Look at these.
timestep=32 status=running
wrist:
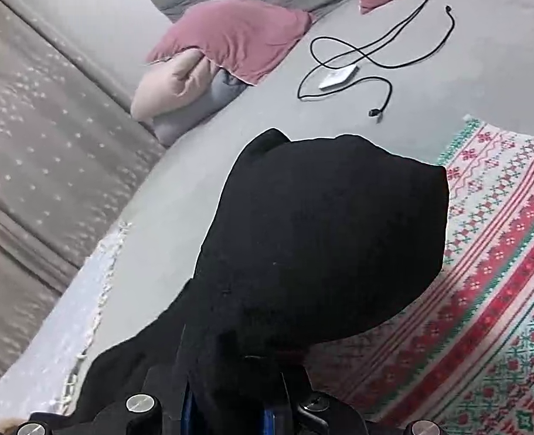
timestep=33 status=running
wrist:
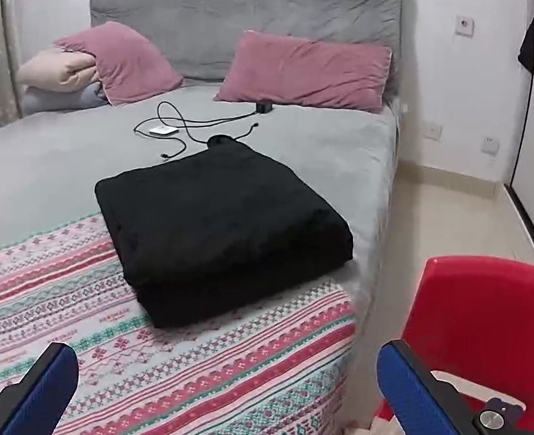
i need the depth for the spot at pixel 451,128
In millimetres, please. Roughly 1623 mm
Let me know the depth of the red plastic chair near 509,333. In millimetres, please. Roughly 349 mm
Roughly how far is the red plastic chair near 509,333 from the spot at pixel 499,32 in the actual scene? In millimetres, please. Roughly 1664 mm
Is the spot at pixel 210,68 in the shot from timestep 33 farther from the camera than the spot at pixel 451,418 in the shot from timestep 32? Yes
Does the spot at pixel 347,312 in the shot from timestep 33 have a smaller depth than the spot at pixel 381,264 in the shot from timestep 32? No
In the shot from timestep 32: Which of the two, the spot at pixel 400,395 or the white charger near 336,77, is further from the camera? The white charger near 336,77
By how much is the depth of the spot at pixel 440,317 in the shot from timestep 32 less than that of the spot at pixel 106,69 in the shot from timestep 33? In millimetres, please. 1288 mm
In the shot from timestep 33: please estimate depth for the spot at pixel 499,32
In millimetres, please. Roughly 1328 mm
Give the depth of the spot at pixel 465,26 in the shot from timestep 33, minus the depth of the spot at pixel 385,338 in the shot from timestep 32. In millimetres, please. 1144 mm
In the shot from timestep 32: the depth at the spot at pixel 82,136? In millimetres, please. Roughly 2148 mm
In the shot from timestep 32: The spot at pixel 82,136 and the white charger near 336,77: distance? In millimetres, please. Roughly 2005 mm
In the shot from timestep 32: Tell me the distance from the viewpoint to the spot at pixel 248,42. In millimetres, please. Roughly 1288 mm
